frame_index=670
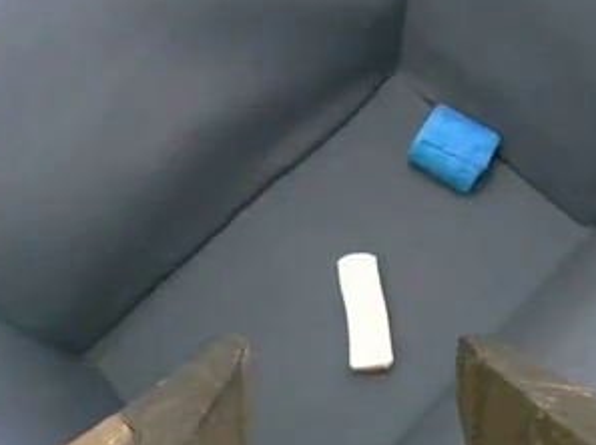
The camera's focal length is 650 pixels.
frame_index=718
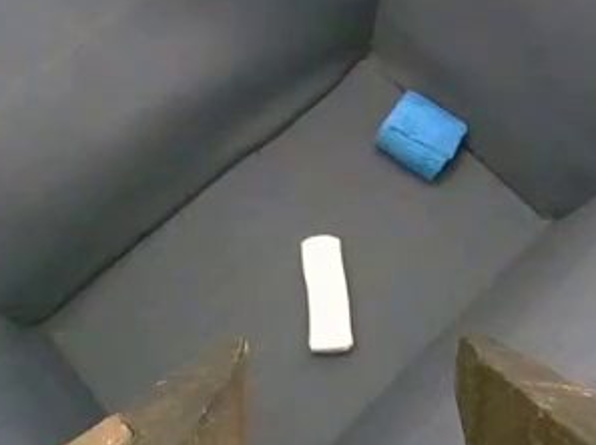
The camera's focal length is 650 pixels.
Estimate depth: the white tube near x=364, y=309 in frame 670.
45 cm
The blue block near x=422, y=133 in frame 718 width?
6 cm
